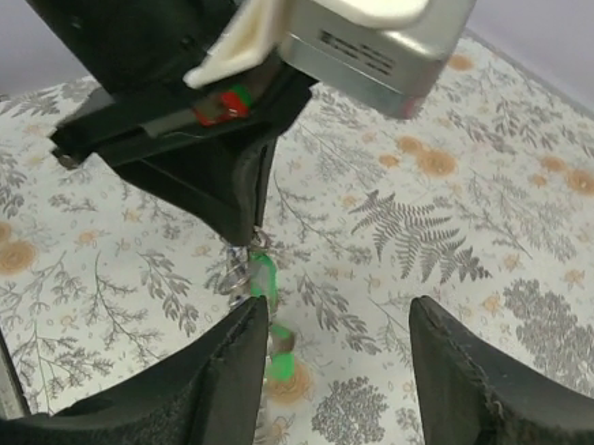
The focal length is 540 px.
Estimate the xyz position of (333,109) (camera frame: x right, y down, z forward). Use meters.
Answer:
(0.046, -0.142, 0.676)

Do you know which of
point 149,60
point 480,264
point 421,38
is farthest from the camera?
point 480,264

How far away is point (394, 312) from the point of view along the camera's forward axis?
48.2 centimetres

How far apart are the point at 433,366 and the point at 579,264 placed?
18.87 inches

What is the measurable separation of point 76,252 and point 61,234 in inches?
1.17

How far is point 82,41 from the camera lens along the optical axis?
0.584 ft

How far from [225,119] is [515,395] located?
12.1 cm

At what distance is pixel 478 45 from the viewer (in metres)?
0.77

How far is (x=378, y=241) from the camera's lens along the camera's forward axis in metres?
0.54

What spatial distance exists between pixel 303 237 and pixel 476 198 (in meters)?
0.20

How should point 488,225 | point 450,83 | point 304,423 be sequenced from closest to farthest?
point 304,423, point 488,225, point 450,83

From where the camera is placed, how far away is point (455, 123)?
2.166 feet

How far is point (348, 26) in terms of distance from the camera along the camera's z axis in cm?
12.9

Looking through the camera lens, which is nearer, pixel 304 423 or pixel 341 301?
pixel 304 423

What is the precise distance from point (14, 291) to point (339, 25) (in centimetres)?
47.1

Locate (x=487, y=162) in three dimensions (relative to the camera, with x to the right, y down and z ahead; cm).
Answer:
(22.3, -7.1, 61.3)

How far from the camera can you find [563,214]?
56.1 cm

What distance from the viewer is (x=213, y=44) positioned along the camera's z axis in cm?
17.7

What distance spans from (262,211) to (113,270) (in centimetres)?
29.7

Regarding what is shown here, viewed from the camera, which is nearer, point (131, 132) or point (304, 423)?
point (131, 132)

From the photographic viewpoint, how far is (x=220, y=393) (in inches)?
3.60

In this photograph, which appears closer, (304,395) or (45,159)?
(304,395)

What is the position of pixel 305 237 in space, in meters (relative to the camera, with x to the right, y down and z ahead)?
(0.010, 0.015, 0.541)
